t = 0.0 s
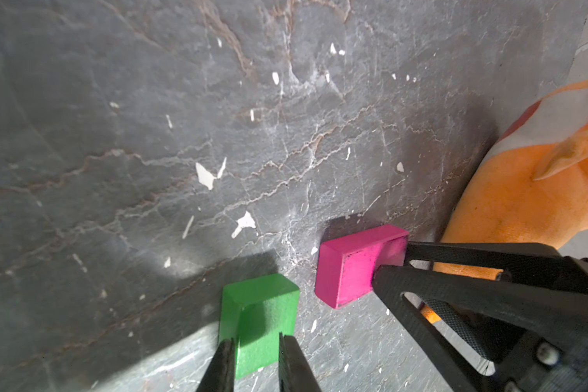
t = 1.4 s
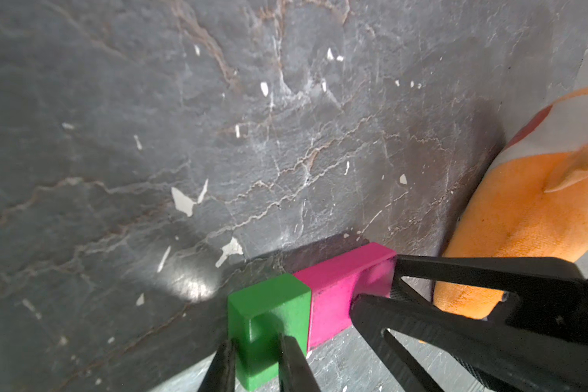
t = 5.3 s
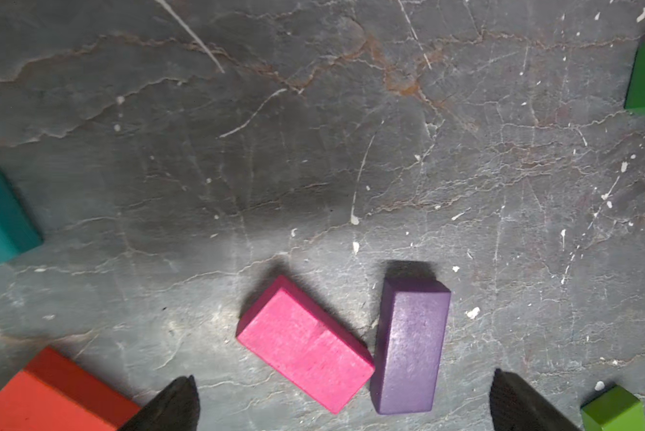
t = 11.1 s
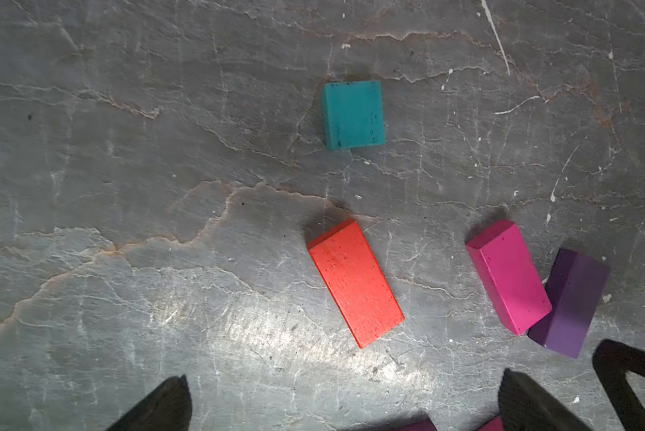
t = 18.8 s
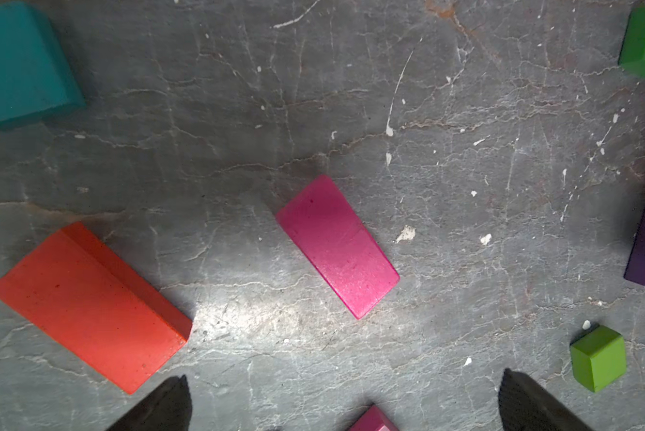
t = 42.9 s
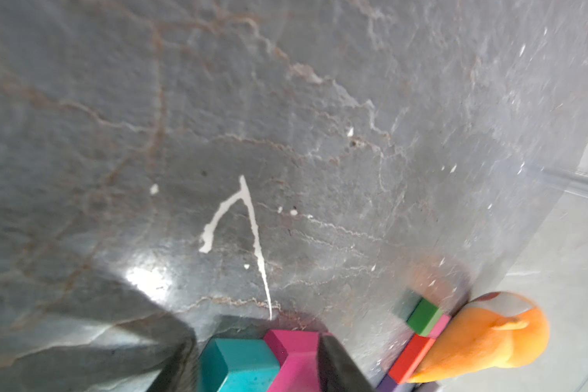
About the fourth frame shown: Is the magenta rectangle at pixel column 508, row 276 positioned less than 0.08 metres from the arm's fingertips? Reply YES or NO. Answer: NO.
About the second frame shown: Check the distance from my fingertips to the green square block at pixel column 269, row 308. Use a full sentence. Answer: The separation between the fingertips and the green square block at pixel column 269, row 308 measures 0.024 metres.
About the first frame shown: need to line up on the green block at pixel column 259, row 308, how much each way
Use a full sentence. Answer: Aligning the claw with the green block at pixel column 259, row 308 in the tool frame takes 0.001 metres to the right and 0.015 metres up.
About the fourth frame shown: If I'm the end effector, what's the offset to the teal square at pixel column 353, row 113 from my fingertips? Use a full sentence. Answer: The three-part move needed to put the fingertips on the teal square at pixel column 353, row 113 is 0.004 metres to the right, 0.056 metres up and 0.106 metres forward.
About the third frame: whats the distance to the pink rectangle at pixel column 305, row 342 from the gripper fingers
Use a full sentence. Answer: Measured at the fingertips, my distance to the pink rectangle at pixel column 305, row 342 is 0.050 metres.
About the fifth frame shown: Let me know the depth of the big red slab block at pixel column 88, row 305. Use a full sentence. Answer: The big red slab block at pixel column 88, row 305 lies at roughly 0.120 metres from the camera.
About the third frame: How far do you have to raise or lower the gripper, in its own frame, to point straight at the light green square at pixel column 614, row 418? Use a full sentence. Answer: Measured in the wrist cam image, the light green square at pixel column 614, row 418's vertical distance from the end effector's aim line is 0.101 metres down.
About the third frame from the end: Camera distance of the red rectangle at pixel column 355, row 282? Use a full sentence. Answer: As far as I can tell, the red rectangle at pixel column 355, row 282 is 0.174 metres from the camera.
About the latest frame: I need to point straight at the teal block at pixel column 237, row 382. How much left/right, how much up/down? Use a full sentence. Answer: Depth aside, aligning with the teal block at pixel column 237, row 382 needs a move of 0.007 metres to the left and 0.004 metres down.
